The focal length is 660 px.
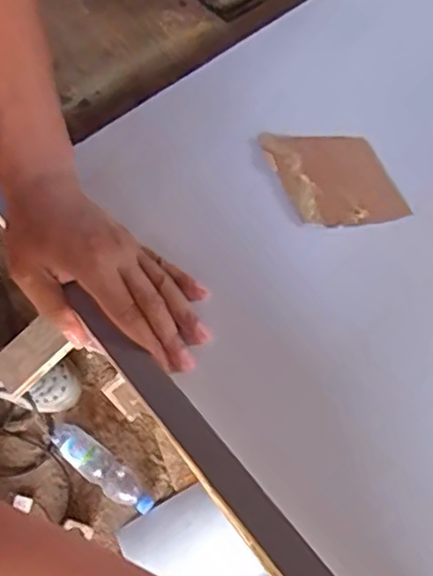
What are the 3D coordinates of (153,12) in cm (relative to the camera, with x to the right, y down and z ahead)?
(-7.0, -30.1, 73.6)

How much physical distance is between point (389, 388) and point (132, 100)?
37.8 cm

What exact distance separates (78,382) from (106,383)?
0.070 meters

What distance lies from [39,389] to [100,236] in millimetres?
889

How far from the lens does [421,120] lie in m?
0.621

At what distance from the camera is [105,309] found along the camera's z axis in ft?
1.581

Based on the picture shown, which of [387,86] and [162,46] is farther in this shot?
[162,46]

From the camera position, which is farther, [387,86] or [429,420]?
[387,86]

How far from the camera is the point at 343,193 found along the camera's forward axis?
1.844 ft

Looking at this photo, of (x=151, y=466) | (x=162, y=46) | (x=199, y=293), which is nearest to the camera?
(x=199, y=293)

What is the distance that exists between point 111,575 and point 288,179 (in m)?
0.365

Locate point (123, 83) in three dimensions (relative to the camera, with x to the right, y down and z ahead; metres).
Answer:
(-0.096, -0.211, 0.690)

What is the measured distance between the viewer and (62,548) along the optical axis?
33.2 centimetres

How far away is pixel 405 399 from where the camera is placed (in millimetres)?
519

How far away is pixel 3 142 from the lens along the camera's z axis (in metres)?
0.482

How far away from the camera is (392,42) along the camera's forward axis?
670 millimetres

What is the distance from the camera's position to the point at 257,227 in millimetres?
607

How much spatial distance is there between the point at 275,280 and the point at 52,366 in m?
0.793

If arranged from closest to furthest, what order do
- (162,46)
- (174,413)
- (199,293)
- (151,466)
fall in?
(174,413) < (199,293) < (162,46) < (151,466)

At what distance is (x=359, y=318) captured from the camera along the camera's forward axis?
0.561 m

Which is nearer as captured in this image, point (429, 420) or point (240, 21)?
point (429, 420)

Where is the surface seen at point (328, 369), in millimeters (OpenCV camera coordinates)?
(93, 68, 546)

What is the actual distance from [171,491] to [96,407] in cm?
23.5
